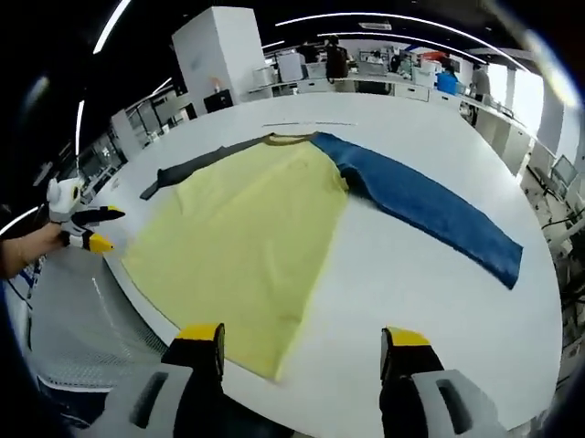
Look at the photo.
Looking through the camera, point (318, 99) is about 701 millimeters away.
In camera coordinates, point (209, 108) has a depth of 2170 millimeters.
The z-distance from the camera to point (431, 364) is 55 millimeters.
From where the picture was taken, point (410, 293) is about 151 millimeters away.
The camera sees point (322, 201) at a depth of 246 millimeters.
